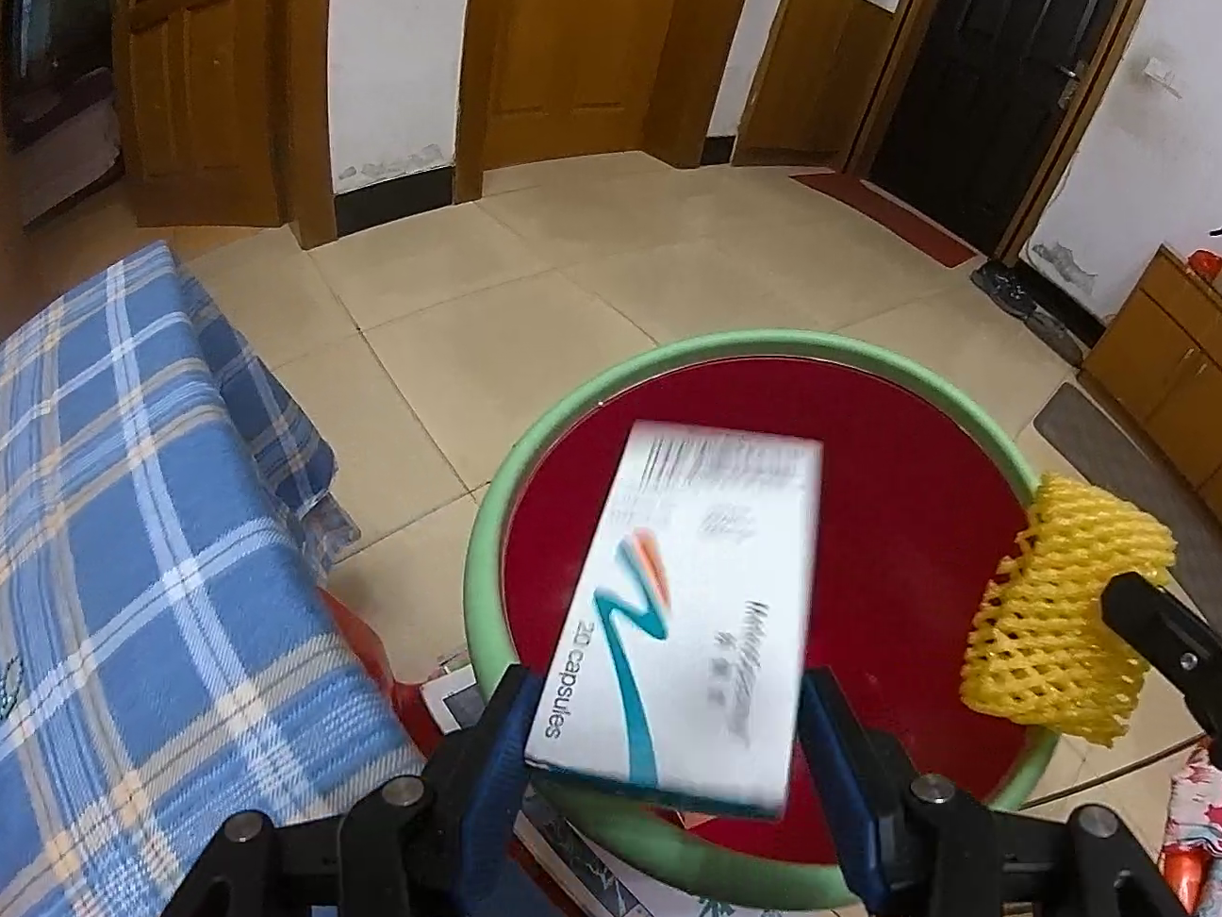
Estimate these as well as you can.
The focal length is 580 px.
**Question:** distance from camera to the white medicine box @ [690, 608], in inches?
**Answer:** 4.4 in

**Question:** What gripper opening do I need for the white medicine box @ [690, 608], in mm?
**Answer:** 47 mm

